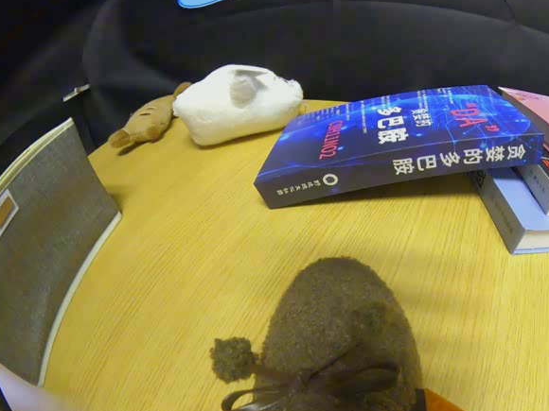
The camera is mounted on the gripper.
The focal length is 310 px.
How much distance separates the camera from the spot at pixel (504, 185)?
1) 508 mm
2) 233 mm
2
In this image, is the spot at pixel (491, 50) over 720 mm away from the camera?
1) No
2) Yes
1
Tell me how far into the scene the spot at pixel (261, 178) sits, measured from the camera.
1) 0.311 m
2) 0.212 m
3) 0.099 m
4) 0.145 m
1
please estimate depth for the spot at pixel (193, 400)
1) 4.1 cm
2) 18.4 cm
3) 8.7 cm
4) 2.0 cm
2
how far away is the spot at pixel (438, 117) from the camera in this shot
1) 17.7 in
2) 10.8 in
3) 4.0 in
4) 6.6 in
2
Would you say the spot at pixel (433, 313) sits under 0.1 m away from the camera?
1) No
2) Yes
1
